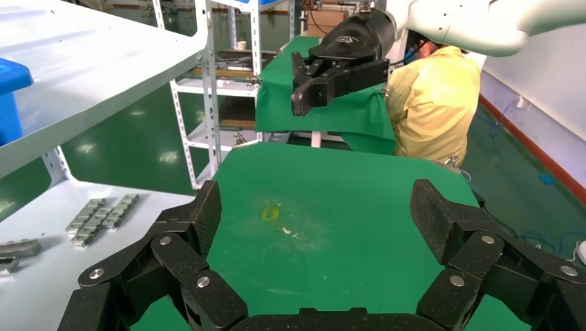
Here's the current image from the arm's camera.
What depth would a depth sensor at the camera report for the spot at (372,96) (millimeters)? 1355 millimetres.
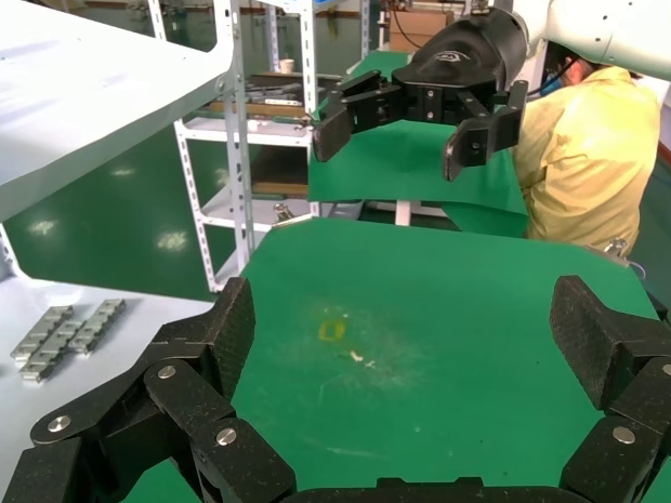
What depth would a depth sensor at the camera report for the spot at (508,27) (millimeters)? 378 millimetres.
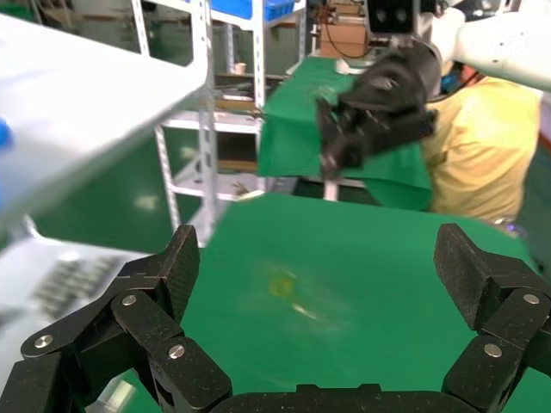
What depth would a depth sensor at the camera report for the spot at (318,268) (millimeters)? 634 millimetres.
